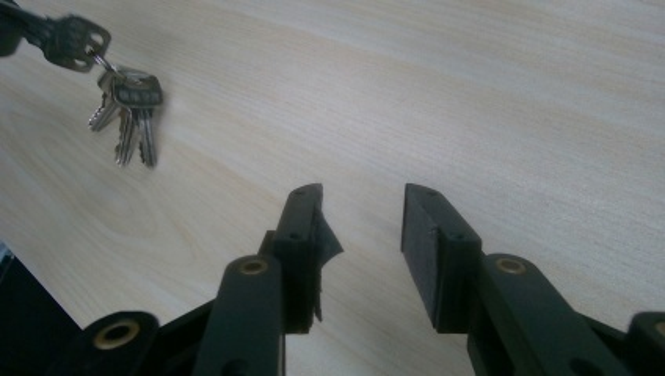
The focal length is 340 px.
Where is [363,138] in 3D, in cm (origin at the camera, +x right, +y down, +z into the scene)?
(1.4, -2.2, 14.9)

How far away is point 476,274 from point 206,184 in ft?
0.44

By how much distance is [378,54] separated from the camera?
156 millimetres

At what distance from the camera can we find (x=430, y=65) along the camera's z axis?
14.7 centimetres

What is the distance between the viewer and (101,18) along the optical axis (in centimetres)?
22.7

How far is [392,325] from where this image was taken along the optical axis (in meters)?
0.13

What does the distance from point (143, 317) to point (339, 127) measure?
113 mm

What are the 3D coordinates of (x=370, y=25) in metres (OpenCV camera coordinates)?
(0.019, -0.077, 0.160)

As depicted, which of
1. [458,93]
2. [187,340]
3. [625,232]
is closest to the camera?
[187,340]

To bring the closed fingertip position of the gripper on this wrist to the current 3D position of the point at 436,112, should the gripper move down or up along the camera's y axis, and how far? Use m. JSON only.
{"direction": "up", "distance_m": 0.040}

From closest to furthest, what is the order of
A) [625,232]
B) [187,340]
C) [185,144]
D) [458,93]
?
[187,340], [625,232], [458,93], [185,144]

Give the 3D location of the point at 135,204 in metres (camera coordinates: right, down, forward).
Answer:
(-0.104, 0.008, 0.181)

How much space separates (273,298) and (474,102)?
0.381 feet

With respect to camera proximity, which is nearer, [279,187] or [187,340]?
[187,340]

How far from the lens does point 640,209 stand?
4.46 inches

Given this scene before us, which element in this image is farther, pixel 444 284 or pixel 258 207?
pixel 258 207

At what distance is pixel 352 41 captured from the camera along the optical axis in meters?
0.16

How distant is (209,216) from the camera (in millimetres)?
164

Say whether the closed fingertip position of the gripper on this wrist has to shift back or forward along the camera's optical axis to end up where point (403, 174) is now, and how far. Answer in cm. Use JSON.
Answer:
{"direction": "forward", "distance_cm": 2.8}

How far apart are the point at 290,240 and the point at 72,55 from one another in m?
0.16

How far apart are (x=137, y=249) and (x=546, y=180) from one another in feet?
0.62

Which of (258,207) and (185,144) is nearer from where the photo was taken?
(258,207)

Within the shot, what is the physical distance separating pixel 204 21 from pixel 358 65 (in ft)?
0.33

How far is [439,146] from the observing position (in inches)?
5.43

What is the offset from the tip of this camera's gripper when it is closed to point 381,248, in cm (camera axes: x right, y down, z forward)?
(1.1, 1.5, 2.3)

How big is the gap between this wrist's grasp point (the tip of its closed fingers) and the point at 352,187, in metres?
0.03

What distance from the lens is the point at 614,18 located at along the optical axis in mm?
129
